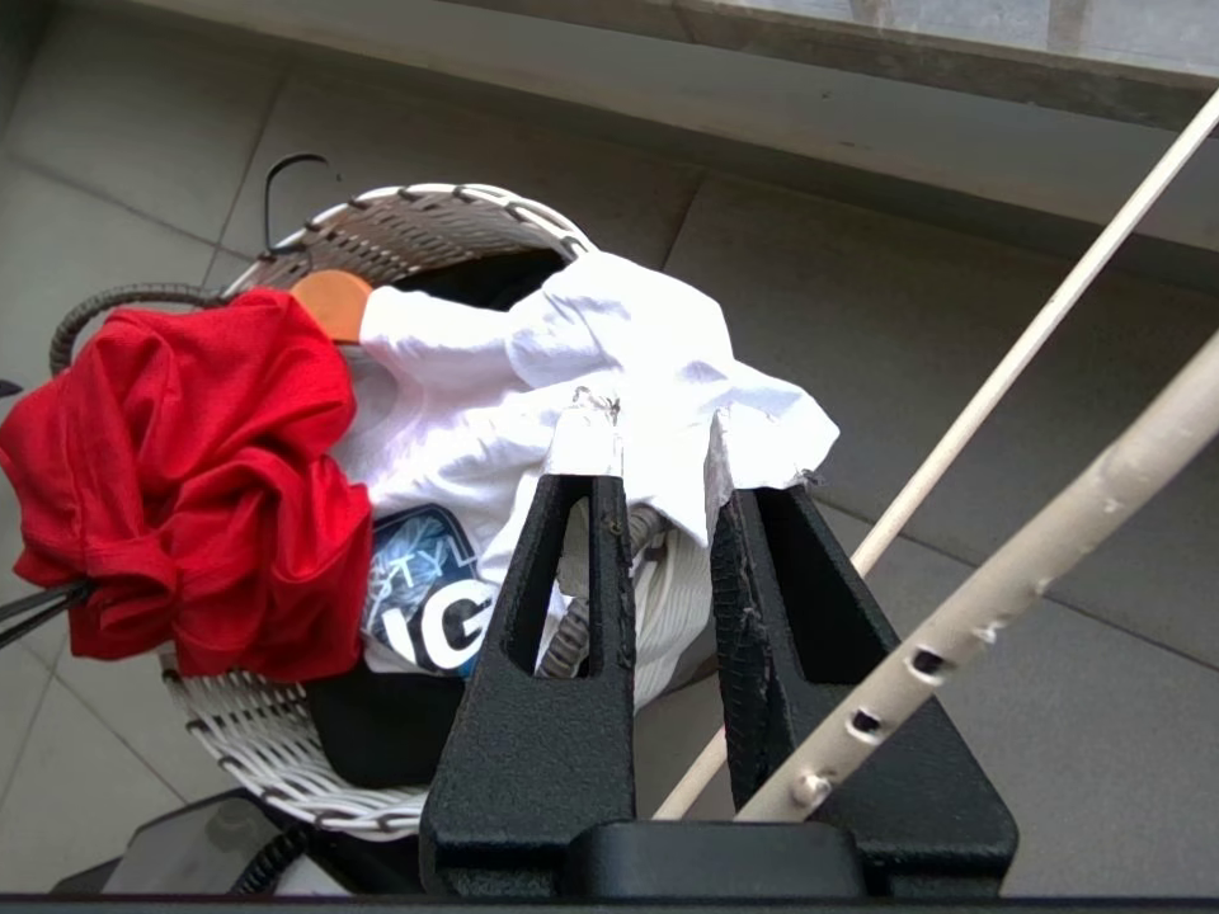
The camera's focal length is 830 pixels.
Answer right or left: where is the laundry basket at (423, 226) relative to the red garment at (192, 505) in the photo? Format: JSON

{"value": "right"}

Toward which side of the frame must the white garment at (469, 378) be moved to get to the red garment at (192, 505)? Say left or right. Format: JSON

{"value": "left"}

With the gripper camera view in mind, would the red garment at (192, 505) be wider than 10 cm? Format: JSON

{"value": true}

Image-space vertical direction needed to move the red garment at (192, 505) onto the laundry basket at (423, 226): up or down? Format: JSON

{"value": "up"}

For reaching the laundry basket at (423, 226), does the white garment at (469, 378) go up or down in the picture? Format: JSON

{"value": "up"}

